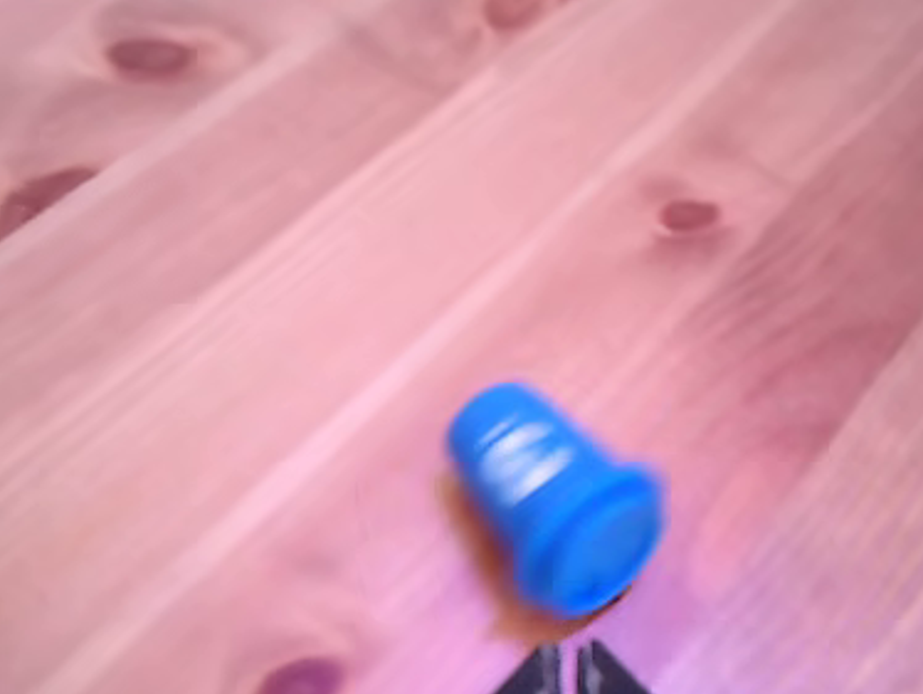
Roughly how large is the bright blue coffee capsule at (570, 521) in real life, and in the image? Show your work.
Real size: about 4.8 cm
Edges: (450, 438), (640, 570)
Size in pixels = sqrt((640 - 450)^2 + (570 - 438)^2) = 231 px
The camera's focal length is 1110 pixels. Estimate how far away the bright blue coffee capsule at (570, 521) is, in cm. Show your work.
Distance = focal length * real size / size in pixels = 1110 * 4.8 / 231 = 23.1 cm
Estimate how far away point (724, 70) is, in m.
0.325
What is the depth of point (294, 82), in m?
0.306
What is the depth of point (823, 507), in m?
0.252
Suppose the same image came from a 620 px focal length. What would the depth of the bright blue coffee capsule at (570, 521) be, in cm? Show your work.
Distance = focal length * real size / size in pixels = 620 * 4.8 / 231 = 12.9 cm
